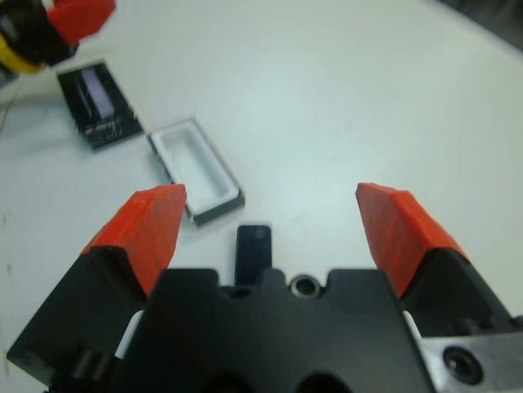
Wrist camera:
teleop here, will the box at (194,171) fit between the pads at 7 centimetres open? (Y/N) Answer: Y
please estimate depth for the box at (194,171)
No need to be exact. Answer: The box at (194,171) appears at a camera distance of 23 centimetres.
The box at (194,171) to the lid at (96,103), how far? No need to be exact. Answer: The actual distance between the box at (194,171) and the lid at (96,103) is close to 12 centimetres.
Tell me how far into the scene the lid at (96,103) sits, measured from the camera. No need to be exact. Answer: The estimated depth of the lid at (96,103) from the camera is 24 centimetres.
